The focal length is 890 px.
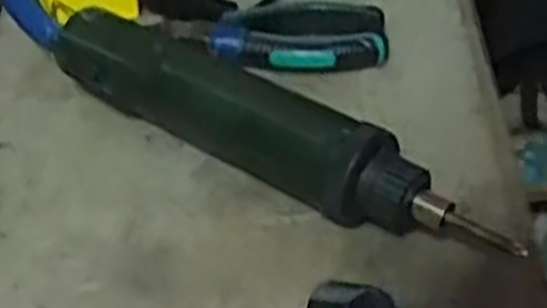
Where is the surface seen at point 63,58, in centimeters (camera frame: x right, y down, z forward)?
(-10.4, -4.7, 44.0)

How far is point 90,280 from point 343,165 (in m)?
0.116

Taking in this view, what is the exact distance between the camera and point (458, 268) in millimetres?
362

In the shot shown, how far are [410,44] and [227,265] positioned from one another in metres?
0.173

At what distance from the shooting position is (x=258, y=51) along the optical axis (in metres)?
0.460

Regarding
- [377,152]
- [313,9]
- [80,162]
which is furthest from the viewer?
[313,9]

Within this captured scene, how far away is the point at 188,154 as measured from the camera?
16.65 inches

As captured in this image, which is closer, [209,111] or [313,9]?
[209,111]

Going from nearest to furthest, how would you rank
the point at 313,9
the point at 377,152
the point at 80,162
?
the point at 377,152, the point at 80,162, the point at 313,9

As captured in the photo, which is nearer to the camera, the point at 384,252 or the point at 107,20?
the point at 384,252

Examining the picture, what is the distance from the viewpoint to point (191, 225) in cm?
39.1

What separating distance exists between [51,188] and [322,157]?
5.09 inches

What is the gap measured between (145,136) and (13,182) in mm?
66

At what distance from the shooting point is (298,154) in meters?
0.384

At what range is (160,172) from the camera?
41.7 centimetres

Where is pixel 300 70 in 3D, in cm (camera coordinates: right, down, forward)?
(1.4, -4.3, 45.8)

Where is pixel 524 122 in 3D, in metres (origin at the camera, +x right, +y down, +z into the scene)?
(0.463, -0.058, 1.654)

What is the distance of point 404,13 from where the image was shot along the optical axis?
1.587 ft

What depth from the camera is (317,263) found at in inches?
14.51

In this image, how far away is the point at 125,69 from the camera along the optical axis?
1.368 ft

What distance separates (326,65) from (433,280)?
14.3 cm

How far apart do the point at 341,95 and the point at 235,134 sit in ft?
0.267

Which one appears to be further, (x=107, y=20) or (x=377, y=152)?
(x=107, y=20)
